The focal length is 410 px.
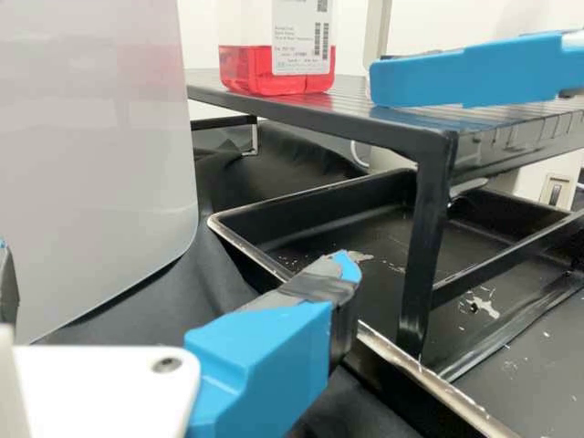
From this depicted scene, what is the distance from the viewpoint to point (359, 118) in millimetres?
198

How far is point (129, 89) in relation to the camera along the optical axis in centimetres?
26.9

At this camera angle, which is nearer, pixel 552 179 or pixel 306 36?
pixel 306 36

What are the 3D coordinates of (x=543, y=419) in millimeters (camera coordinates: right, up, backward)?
(132, -104, -216)

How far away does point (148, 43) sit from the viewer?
0.274 metres

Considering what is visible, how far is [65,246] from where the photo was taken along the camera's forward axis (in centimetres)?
25.9

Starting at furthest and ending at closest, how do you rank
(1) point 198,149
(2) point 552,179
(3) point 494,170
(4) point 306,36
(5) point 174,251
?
(1) point 198,149 > (2) point 552,179 > (5) point 174,251 > (4) point 306,36 > (3) point 494,170

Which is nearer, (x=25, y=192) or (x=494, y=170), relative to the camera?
(x=494, y=170)

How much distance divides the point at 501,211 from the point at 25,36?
0.402 metres

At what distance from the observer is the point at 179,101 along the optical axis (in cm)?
30.8

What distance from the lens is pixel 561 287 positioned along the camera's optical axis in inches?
12.74

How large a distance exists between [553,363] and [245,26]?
0.956 ft

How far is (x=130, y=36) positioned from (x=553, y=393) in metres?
0.329

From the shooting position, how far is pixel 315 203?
399mm

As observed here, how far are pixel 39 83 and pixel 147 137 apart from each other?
76 millimetres

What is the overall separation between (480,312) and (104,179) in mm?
276

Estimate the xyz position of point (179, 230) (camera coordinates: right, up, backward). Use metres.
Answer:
(-0.092, -0.008, -0.340)

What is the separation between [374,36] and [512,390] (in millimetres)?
459

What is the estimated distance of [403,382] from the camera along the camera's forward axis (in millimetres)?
193

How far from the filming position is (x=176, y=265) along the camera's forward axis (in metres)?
0.337

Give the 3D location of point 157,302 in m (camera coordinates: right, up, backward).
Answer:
(-0.097, -0.060, -0.299)

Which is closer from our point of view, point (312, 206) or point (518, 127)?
point (518, 127)

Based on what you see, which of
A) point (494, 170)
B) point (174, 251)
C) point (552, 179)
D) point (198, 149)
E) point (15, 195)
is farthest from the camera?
point (198, 149)
